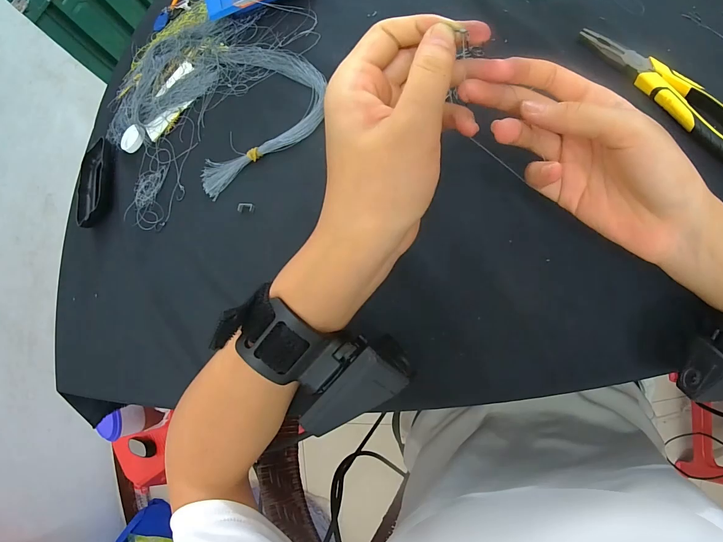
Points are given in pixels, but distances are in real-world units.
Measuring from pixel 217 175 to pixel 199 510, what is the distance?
0.256 m

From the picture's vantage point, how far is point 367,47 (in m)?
0.150

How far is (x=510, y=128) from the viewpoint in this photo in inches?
5.81

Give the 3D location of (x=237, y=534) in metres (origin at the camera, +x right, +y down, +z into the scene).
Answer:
(-0.082, 0.156, 0.178)

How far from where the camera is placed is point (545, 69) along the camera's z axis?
159 millimetres

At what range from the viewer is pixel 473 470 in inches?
9.84

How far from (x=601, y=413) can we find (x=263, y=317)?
0.335 metres

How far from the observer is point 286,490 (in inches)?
11.30

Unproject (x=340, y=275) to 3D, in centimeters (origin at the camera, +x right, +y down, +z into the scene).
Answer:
(-0.9, 0.2, 16.1)

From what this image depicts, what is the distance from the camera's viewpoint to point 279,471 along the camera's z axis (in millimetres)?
294

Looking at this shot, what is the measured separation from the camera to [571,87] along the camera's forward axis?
156mm

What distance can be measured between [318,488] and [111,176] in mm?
944

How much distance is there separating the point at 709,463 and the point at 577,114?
3.177ft

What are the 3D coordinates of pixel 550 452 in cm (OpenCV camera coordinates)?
(15.3, 15.2, 25.6)

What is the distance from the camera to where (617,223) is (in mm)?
152

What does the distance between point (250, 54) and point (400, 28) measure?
0.829ft

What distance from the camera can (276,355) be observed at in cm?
17.2
